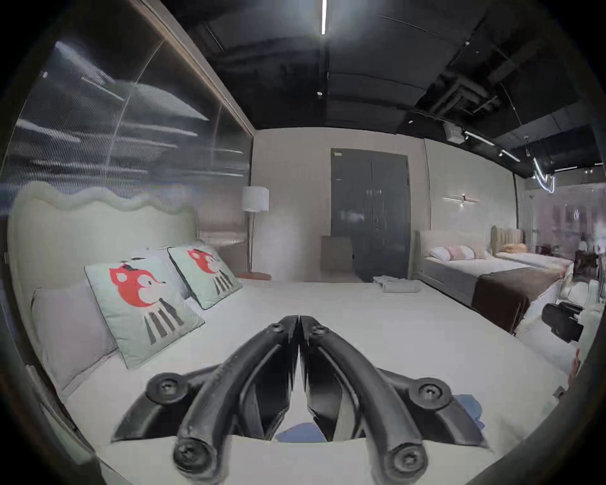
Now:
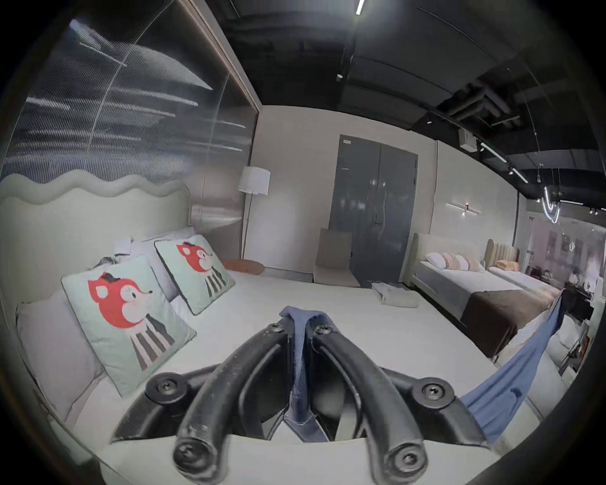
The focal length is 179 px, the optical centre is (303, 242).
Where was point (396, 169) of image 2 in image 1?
[388, 173]
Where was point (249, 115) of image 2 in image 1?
[245, 141]
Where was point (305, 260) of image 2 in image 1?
[311, 270]
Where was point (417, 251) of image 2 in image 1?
[420, 248]
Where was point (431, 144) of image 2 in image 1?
[419, 143]
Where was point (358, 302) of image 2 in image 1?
[359, 293]
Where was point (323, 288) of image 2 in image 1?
[325, 285]
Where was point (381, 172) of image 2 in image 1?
[374, 178]
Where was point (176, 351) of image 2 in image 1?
[185, 334]
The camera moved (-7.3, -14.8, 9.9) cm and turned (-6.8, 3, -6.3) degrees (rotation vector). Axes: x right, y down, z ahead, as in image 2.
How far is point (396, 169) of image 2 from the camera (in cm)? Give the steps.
Same point in image 1: (388, 173)
Lens distortion: too large to triangulate
Depth ≈ 257.9 cm
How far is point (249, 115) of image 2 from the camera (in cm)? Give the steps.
Same point in image 1: (245, 141)
Lens distortion: too large to triangulate
Depth ≈ 219.8 cm
